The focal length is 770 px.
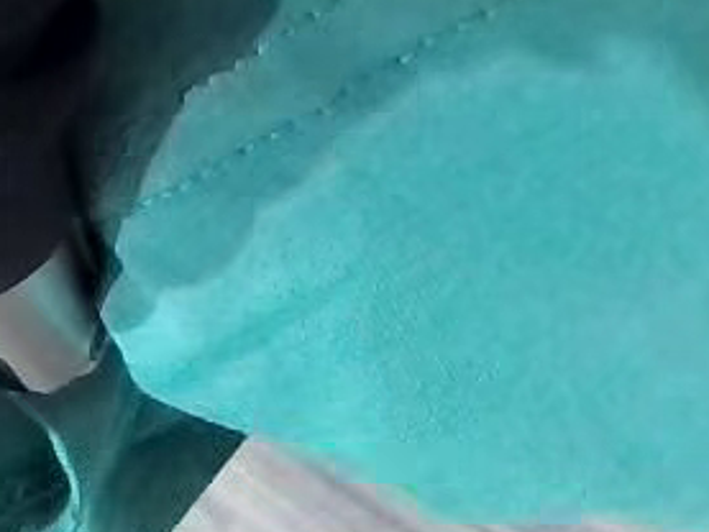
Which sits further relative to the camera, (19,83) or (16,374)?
(16,374)

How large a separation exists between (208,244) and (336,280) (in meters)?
0.013

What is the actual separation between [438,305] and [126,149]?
0.110ft

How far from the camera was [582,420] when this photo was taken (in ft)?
0.282

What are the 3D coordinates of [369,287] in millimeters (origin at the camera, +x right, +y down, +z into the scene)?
(1, 2, 78)

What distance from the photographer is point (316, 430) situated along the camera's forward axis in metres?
0.090

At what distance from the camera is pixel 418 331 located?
0.265ft

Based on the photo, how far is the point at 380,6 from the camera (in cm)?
6.9

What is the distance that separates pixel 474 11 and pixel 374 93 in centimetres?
1.0

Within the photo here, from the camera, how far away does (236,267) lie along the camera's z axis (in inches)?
3.00

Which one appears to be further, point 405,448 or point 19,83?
point 405,448

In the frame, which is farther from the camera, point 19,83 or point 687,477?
point 687,477

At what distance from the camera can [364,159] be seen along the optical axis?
73 mm

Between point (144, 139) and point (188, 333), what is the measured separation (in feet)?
0.071

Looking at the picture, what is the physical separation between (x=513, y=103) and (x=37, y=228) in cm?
4.2

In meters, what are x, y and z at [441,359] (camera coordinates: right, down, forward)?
(0.008, 0.009, 0.082)

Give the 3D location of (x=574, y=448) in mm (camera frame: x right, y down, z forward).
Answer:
(21, 18, 87)

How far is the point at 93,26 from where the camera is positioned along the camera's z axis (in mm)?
60

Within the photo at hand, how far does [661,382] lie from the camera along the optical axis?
0.276 ft

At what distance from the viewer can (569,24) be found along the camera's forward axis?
0.071m

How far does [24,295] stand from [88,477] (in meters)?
0.034
